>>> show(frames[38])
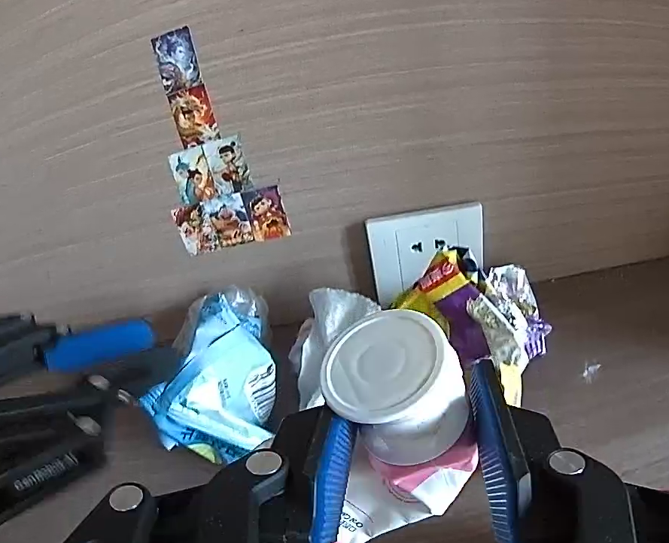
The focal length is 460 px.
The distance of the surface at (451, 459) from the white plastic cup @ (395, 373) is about 2.8 cm.
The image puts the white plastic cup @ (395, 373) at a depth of 10.0 cm.
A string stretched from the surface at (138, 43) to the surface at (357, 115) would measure 15.8 cm.
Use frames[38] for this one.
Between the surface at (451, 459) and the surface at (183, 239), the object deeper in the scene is the surface at (183, 239).
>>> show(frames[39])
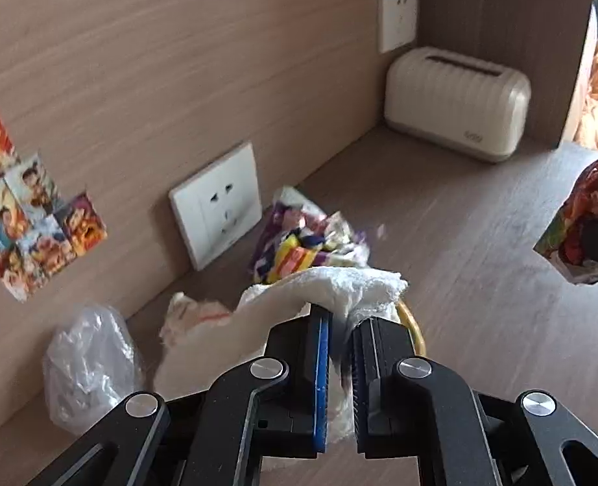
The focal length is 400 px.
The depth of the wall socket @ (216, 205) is 32.3 cm.
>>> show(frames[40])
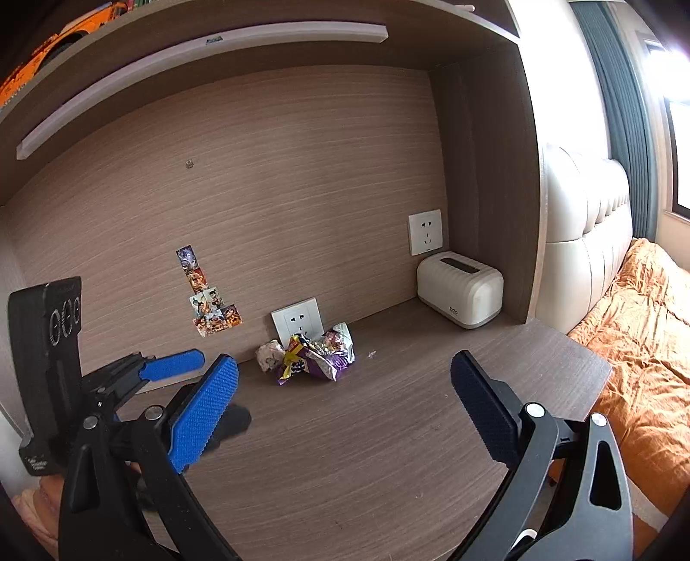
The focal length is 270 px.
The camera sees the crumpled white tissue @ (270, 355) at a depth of 42.8 cm.
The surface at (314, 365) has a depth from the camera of 38.7 cm.
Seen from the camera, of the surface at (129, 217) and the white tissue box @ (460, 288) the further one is the white tissue box @ (460, 288).
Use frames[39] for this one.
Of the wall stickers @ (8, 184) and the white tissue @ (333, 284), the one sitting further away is the wall stickers.
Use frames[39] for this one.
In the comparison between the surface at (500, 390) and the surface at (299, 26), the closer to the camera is the surface at (500, 390).
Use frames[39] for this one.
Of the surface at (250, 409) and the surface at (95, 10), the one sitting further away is the surface at (95, 10).
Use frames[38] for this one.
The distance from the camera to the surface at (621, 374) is 26.3 cm.
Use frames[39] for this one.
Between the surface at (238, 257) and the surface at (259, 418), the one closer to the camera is the surface at (259, 418).
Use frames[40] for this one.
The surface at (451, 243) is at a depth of 55.8 cm.
